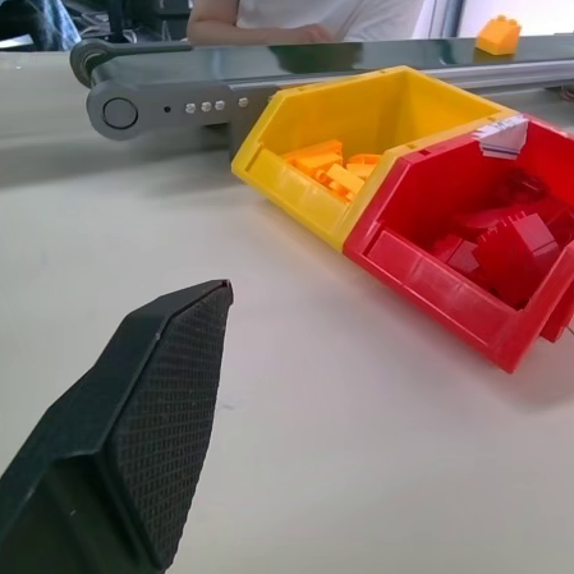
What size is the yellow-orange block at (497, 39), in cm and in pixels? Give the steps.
True size ~ 4.4 cm
Endpoints: (492, 54), (506, 18)
Apparent size = sqrt((506 - 492)**2 + (54 - 18)**2) = 39 px
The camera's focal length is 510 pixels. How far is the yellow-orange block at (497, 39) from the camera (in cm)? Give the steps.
Distance from the camera = focal length * true size / apparent size = 510 * 4.4 / 39 = 57.5 cm
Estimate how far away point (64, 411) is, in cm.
6.1
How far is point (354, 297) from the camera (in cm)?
29.0
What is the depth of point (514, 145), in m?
0.353
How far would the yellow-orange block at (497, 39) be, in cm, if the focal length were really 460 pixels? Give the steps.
Distance from the camera = focal length * true size / apparent size = 460 * 4.4 / 39 = 51.9 cm
